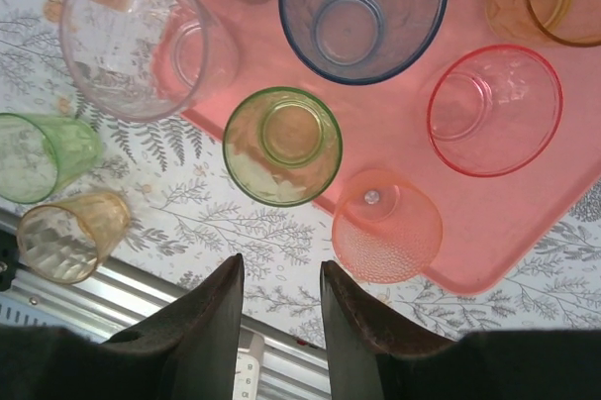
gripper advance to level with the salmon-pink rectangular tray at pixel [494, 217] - 6.0 inches
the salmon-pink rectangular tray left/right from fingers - 7.7 inches right
